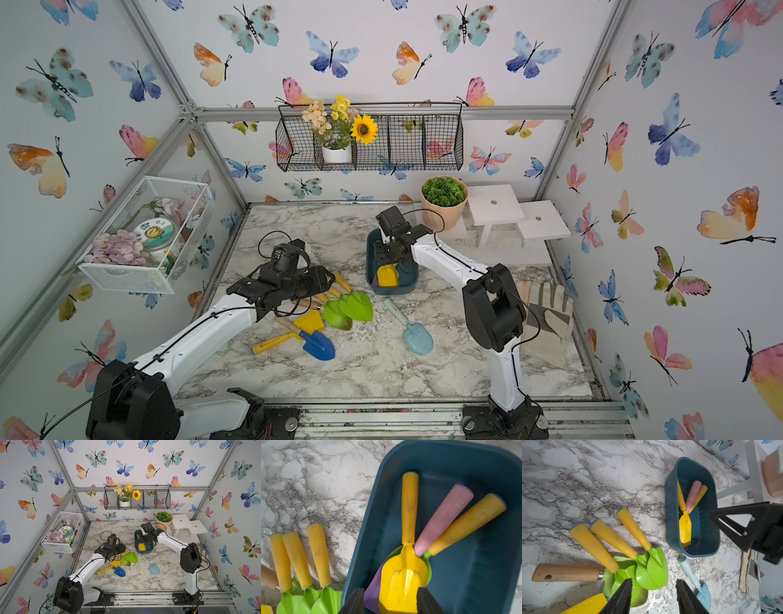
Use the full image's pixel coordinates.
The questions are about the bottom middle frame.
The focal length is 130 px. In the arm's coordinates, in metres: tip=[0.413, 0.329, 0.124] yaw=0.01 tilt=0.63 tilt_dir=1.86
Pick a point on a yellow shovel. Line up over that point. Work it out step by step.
Yellow shovel: pixel (403, 584)
Spot straight below the gripper: (398, 574)
Gap right in the image ≈ 0.006 m
Gap up in the image ≈ -0.012 m
Image right, in the arm's axes = (cos(yaw), sin(yaw)) = (cos(0.01), sin(0.01)) = (1.000, 0.010)
Image up, in the arm's axes = (-sin(yaw), cos(yaw)) = (-0.010, 1.000)
Move = gap right * image right + gap up * image up = 0.006 * (1.000, 0.010) + (-0.012) * (-0.010, 1.000) = (0.006, -0.012) m
Goal = tip + move = (0.413, 0.329) + (0.006, -0.012) = (0.419, 0.317) m
Length of the move = sqrt(0.006^2 + (-0.012)^2) = 0.013 m
Already lined up (within 0.02 m)? 0.013 < 0.02, so yes
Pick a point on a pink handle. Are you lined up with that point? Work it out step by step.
Pink handle: pixel (443, 518)
Spot straight below the gripper: (398, 574)
Gap right in the image ≈ 0.059 m
Gap up in the image ≈ 0.066 m
Image right, in the arm's axes = (cos(yaw), sin(yaw)) = (cos(0.01), sin(0.01)) = (1.000, 0.010)
Image up, in the arm's axes = (-sin(yaw), cos(yaw)) = (-0.010, 1.000)
Move = gap right * image right + gap up * image up = 0.059 * (1.000, 0.010) + 0.066 * (-0.010, 1.000) = (0.058, 0.067) m
Goal = tip + move = (0.413, 0.329) + (0.058, 0.067) = (0.471, 0.396) m
Length of the move = sqrt(0.058^2 + 0.067^2) = 0.089 m
Lined up (within 0.02 m)? 0.089 >= 0.02, so no
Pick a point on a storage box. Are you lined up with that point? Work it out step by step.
Storage box: pixel (498, 569)
Spot straight below the gripper: (398, 574)
Gap right in the image ≈ 0.109 m
Gap up in the image ≈ 0.013 m
Image right, in the arm's axes = (cos(yaw), sin(yaw)) = (cos(0.01), sin(0.01)) = (1.000, 0.010)
Image up, in the arm's axes = (-sin(yaw), cos(yaw)) = (-0.010, 1.000)
Move = gap right * image right + gap up * image up = 0.109 * (1.000, 0.010) + 0.013 * (-0.010, 1.000) = (0.109, 0.014) m
Goal = tip + move = (0.413, 0.329) + (0.109, 0.014) = (0.522, 0.343) m
Length of the move = sqrt(0.109^2 + 0.014^2) = 0.110 m
Lined up (within 0.02 m)? 0.110 >= 0.02, so no
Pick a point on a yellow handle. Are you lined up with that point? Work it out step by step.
Yellow handle: pixel (467, 524)
Spot straight below the gripper: (398, 574)
Gap right in the image ≈ 0.086 m
Gap up in the image ≈ 0.060 m
Image right, in the arm's axes = (cos(yaw), sin(yaw)) = (cos(0.01), sin(0.01)) = (1.000, 0.010)
Image up, in the arm's axes = (-sin(yaw), cos(yaw)) = (-0.010, 1.000)
Move = gap right * image right + gap up * image up = 0.086 * (1.000, 0.010) + 0.060 * (-0.010, 1.000) = (0.085, 0.061) m
Goal = tip + move = (0.413, 0.329) + (0.085, 0.061) = (0.498, 0.390) m
Length of the move = sqrt(0.085^2 + 0.061^2) = 0.105 m
Lined up (within 0.02 m)? 0.105 >= 0.02, so no
